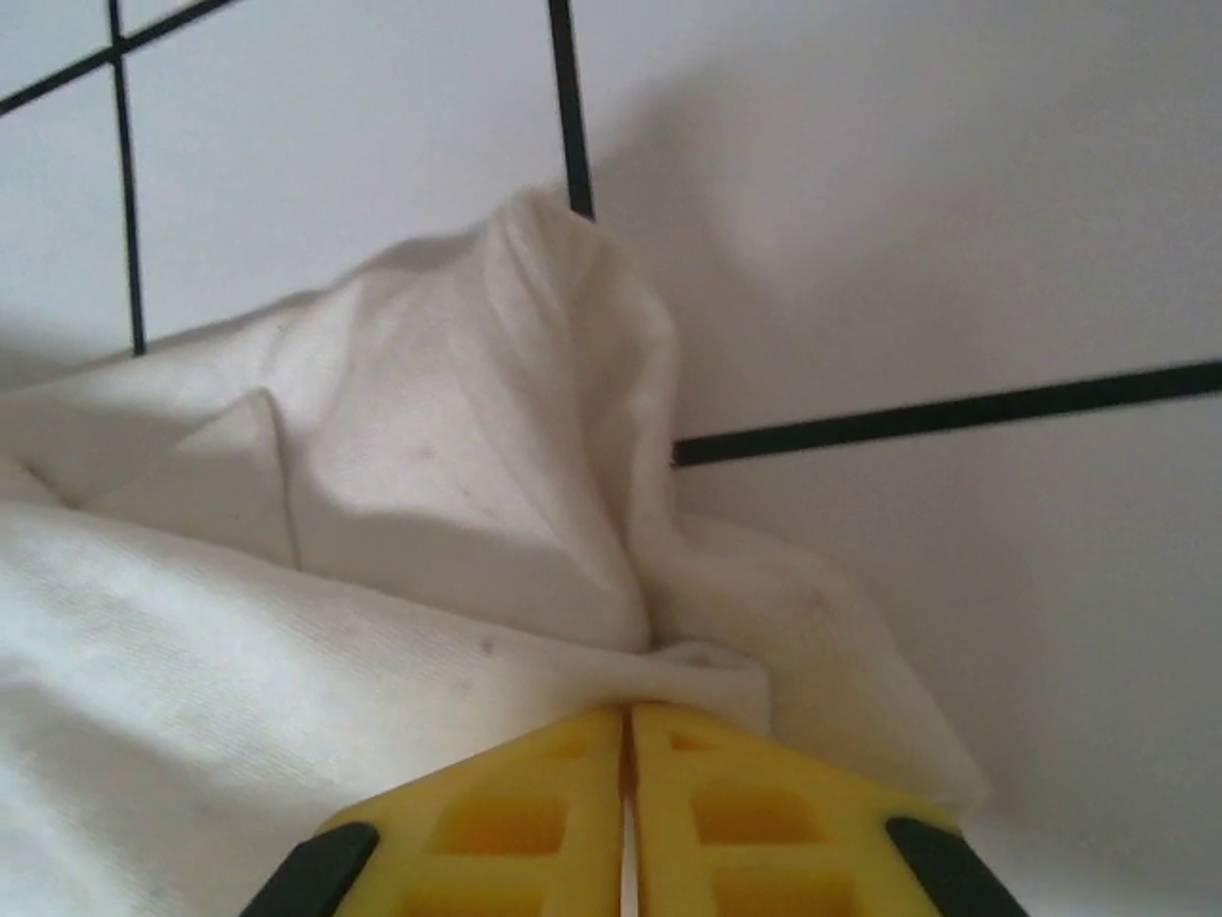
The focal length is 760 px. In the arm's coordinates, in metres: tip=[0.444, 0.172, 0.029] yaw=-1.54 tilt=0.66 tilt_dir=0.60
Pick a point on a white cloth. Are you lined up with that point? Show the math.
White cloth: pixel (329, 545)
Where the gripper would land if it went straight down: (670, 714)
Offset right in the picture ≈ -0.047 m
Offset up in the picture ≈ 0.024 m
Picture right, in the arm's axes = (cos(yaw), sin(yaw)) = (cos(-1.54), sin(-1.54)) = (0.031, -1.000)
Picture up, in the arm's axes = (-sin(yaw), cos(yaw)) = (1.000, 0.031)
Move = offset right * picture right + offset up * picture up = -0.047 * (0.031, -1.000) + 0.024 * (1.000, 0.031) = (0.023, 0.048) m
Goal = tip + move = (0.444, 0.172) + (0.023, 0.048) = (0.467, 0.220) m
Length of the move = sqrt(0.023^2 + 0.048^2) = 0.053 m
Lined up (within 0.02 m)? 0.053 >= 0.02, so no
